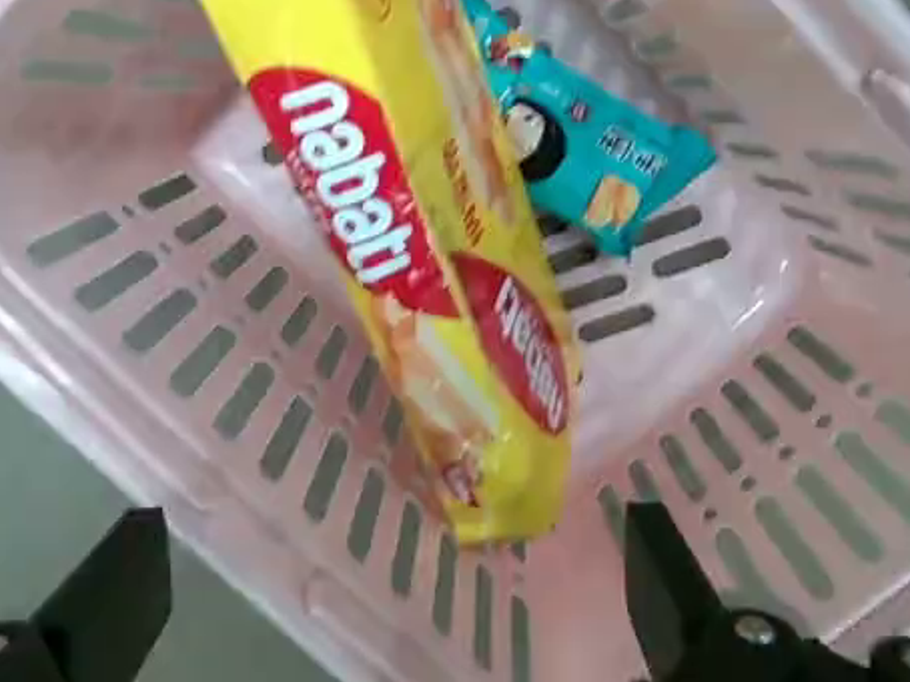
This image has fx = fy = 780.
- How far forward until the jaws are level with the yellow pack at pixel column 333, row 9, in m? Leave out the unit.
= 0.036
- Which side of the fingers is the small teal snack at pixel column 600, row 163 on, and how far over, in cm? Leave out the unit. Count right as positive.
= +6.4
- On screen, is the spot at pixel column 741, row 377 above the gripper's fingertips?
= yes
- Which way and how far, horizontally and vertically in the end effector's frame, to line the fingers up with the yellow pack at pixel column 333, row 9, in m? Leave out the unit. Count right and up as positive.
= (-0.017, +0.104)
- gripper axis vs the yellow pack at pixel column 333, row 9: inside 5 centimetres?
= no
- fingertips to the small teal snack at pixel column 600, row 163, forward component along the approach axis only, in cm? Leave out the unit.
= 13.2
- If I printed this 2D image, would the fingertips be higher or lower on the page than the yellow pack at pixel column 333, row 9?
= lower
